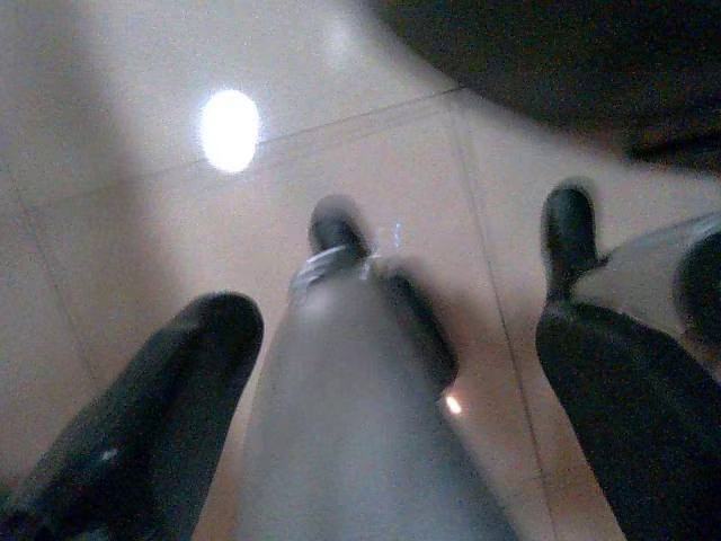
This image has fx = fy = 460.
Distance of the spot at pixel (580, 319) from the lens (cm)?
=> 8.7
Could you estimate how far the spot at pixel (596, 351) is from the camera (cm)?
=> 8.2
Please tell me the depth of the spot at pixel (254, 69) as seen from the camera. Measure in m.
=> 0.549
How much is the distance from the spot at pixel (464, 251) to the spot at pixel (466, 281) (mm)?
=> 39
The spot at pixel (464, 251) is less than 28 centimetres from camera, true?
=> no
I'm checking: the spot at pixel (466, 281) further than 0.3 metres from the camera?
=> yes
